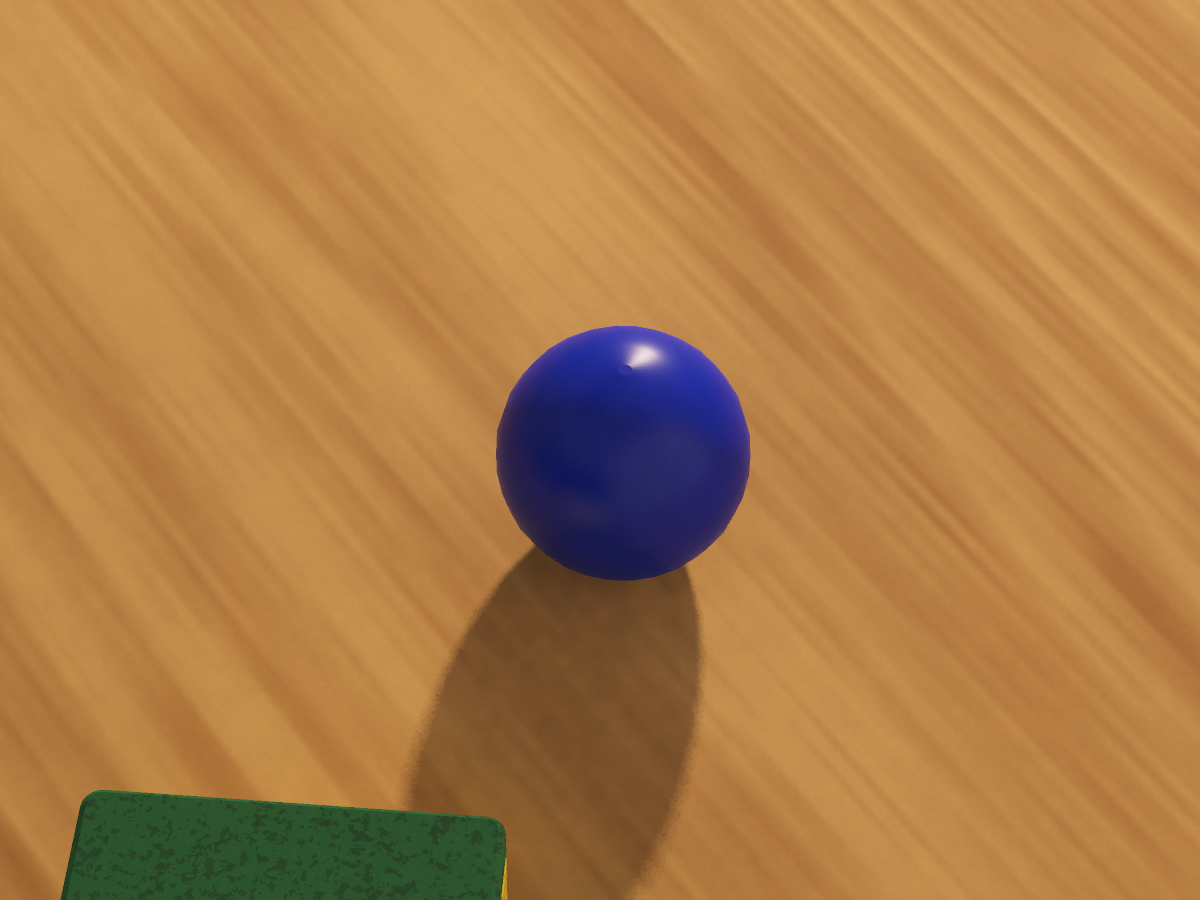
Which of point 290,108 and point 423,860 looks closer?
point 423,860

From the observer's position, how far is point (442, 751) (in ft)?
1.587

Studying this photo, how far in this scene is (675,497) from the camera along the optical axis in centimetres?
47.8

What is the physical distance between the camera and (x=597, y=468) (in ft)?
1.561

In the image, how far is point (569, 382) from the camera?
0.481 metres

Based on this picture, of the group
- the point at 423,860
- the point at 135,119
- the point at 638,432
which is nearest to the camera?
the point at 423,860

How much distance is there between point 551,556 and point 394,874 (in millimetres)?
78

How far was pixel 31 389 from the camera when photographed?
0.528 meters

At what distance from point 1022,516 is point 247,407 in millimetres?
129

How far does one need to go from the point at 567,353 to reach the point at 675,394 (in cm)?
1.9

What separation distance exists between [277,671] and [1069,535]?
0.129 metres

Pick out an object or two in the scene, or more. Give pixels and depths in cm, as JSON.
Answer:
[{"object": "ball", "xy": [623, 453], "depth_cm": 47.5}]

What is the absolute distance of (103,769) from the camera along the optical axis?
1.578 ft

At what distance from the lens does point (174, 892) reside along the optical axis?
427 mm

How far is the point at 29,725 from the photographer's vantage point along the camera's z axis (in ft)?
1.594

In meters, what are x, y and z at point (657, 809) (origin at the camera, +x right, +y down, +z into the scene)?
(0.009, 0.054, 0.477)

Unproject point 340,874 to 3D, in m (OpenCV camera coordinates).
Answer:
(-0.035, 0.057, 0.429)

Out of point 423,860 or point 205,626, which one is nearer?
point 423,860
